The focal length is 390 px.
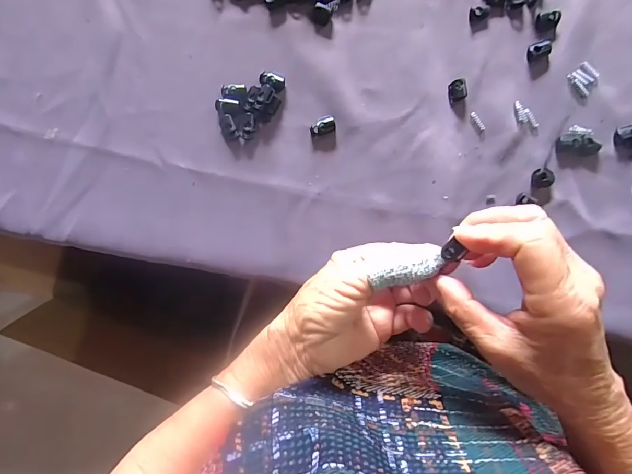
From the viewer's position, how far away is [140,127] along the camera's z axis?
1.090 feet

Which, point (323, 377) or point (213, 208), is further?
point (213, 208)

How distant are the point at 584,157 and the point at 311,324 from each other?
246 millimetres

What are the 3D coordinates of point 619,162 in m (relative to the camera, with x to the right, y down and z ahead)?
(0.231, -0.056, 0.317)

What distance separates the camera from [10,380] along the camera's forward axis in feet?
2.908

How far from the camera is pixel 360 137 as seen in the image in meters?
0.326

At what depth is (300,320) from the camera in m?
0.254

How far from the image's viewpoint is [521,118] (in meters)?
0.316

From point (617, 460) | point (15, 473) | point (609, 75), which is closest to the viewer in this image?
point (617, 460)

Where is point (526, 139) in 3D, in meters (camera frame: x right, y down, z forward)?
(0.163, -0.075, 0.320)

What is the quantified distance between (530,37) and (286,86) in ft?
0.625

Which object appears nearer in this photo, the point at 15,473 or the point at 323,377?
the point at 323,377

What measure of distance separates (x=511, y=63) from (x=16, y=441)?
1193 millimetres

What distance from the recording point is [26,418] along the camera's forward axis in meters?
0.890

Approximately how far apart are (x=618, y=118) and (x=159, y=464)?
0.422m

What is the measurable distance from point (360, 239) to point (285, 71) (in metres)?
0.153

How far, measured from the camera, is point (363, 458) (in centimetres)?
20.9

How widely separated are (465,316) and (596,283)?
64 millimetres

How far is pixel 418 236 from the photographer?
316 mm

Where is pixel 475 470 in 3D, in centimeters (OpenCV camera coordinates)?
(8.7, 12.8, 21.6)

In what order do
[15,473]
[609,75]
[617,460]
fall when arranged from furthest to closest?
1. [15,473]
2. [609,75]
3. [617,460]

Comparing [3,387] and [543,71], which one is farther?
[3,387]

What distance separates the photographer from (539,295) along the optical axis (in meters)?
0.201
